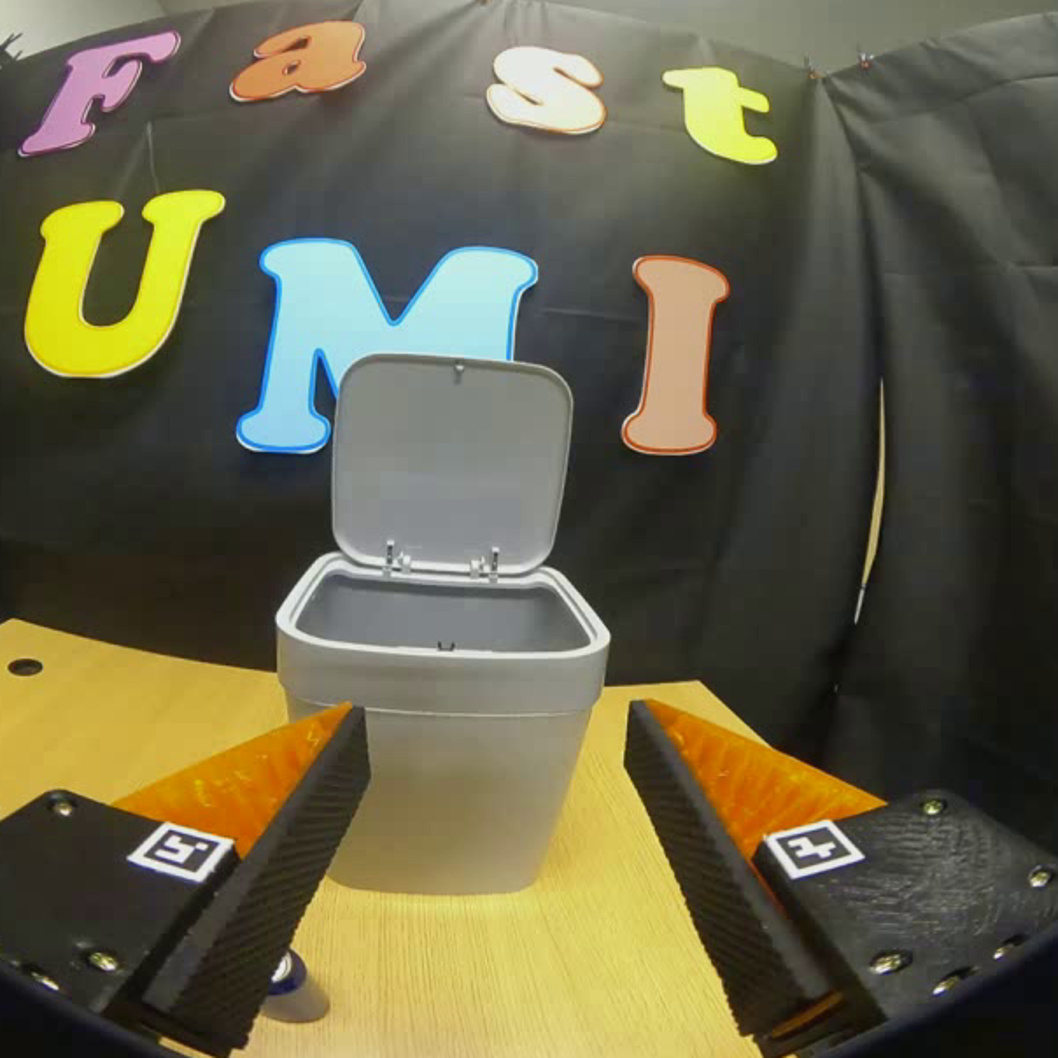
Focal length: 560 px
Query: Quick check: width of the lid at column 449, row 463? In centimeters, please. No need to be exact. Return JSON.
Result: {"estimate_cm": 19}
Query: Along the viewing direction, how far away is the lid at column 449, row 463? In centimeters, please. No need to be exact. Return JSON.
Result: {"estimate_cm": 45}
